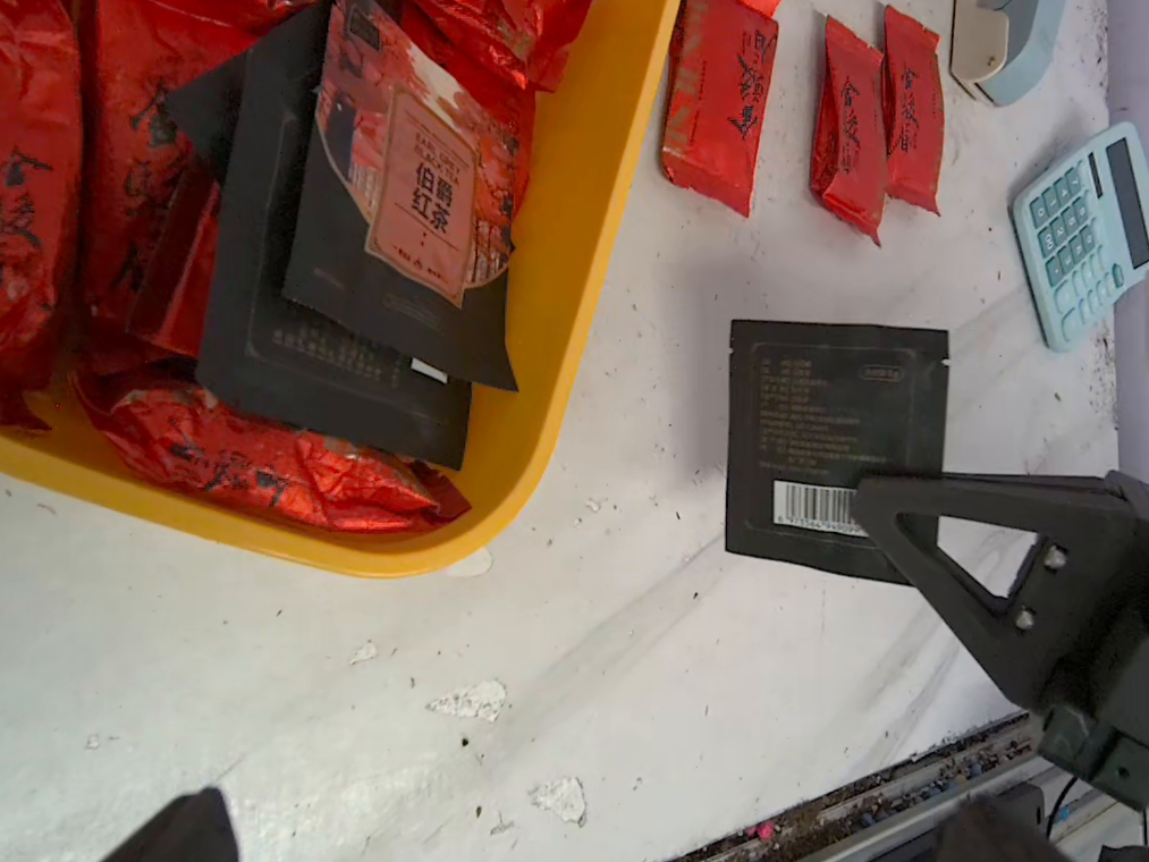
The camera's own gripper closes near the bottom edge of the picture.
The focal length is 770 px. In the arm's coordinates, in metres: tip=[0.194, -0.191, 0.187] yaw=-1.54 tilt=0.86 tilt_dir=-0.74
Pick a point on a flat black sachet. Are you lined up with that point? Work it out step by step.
Flat black sachet: pixel (836, 408)
Going straight down, the gripper lands at: (237, 641)
Offset right in the image ≈ 0.183 m
Offset up in the image ≈ 0.069 m
Image right, in the arm's axes = (cos(yaw), sin(yaw)) = (cos(-1.54), sin(-1.54)) = (0.031, -1.000)
Image up, in the arm's axes = (-sin(yaw), cos(yaw)) = (1.000, 0.031)
Move = offset right * image right + offset up * image up = 0.183 * (0.031, -1.000) + 0.069 * (1.000, 0.031) = (0.075, -0.181) m
Goal = tip + move = (0.194, -0.191) + (0.075, -0.181) = (0.269, -0.372) m
Distance to move = sqrt(0.075^2 + (-0.181)^2) = 0.196 m
Lined up (within 0.02 m)? 0.196 >= 0.02, so no
